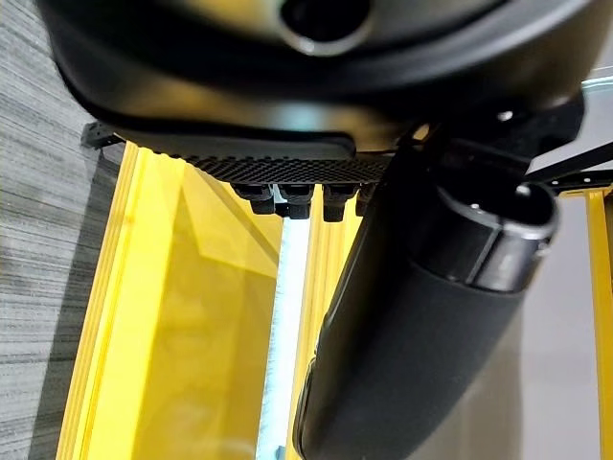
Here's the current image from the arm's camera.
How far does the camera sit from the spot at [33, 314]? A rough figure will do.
50 centimeters

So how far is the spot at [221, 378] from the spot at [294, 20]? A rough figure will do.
74 centimeters

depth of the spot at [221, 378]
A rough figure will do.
66 centimeters

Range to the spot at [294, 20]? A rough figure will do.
4 centimeters

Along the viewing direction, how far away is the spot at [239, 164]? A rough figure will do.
8 centimeters

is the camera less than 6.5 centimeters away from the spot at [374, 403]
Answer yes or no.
no

